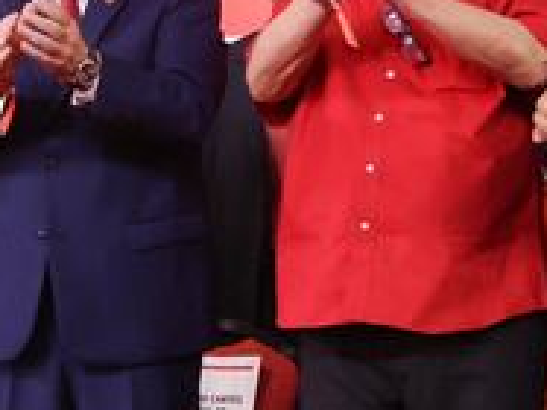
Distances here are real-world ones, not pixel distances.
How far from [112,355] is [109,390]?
56 mm

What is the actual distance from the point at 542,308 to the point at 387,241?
0.24 meters

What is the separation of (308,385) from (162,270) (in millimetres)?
313

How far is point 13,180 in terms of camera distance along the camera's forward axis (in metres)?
3.66

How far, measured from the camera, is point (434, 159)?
334 centimetres

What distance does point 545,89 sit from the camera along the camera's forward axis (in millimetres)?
3313

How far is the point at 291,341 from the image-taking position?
4.14m

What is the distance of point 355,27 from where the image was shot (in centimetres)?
348

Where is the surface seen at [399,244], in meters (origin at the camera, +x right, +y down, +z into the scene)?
(0.17, 0.05, 3.31)

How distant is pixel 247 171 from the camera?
4.27 meters

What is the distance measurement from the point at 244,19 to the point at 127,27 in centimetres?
201

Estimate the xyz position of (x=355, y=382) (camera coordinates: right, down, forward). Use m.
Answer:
(0.11, 0.25, 3.37)

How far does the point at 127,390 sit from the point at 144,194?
31cm

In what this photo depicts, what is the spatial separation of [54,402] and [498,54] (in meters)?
0.87

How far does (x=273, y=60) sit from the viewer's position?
3443 millimetres

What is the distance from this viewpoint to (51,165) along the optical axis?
3629mm

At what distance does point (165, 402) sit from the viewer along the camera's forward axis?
3571mm

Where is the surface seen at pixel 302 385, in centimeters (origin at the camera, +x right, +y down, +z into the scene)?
(4, 26, 346)
